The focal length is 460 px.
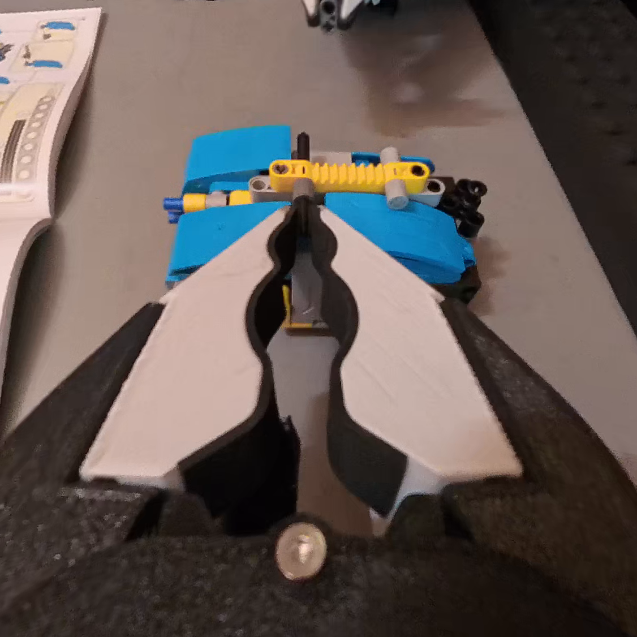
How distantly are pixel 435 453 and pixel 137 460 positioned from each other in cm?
4.3

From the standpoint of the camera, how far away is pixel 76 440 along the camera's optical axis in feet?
0.23

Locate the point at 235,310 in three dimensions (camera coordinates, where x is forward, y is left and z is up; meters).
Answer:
(0.092, 0.017, 0.002)

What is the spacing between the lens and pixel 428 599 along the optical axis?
0.173 ft

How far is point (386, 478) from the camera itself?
0.242ft

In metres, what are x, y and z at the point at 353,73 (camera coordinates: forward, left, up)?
(0.274, -0.022, 0.158)

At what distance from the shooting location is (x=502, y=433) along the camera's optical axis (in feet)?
0.24

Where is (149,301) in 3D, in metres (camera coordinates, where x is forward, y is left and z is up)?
(0.199, 0.075, 0.009)

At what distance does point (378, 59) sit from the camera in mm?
282

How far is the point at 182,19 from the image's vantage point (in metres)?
0.29

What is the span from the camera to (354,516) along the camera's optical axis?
16.9cm

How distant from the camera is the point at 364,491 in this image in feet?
0.26

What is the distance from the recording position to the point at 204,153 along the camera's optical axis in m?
0.17
